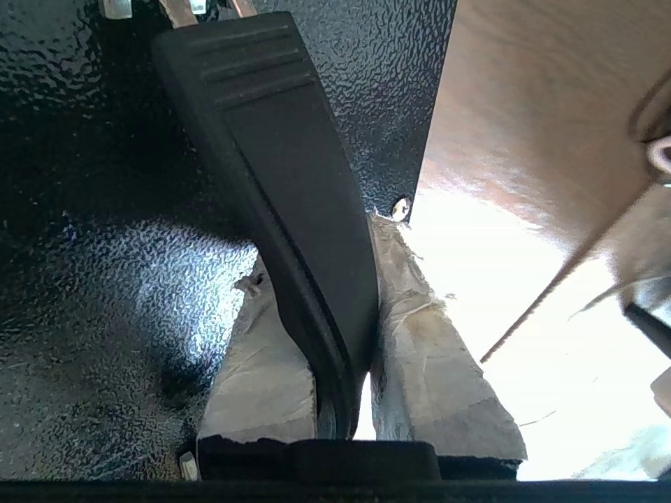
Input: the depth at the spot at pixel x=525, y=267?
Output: 72.9 cm
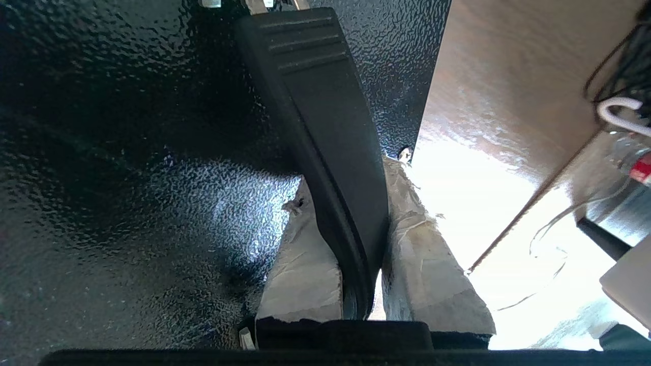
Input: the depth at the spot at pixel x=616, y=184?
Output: 85.3 cm
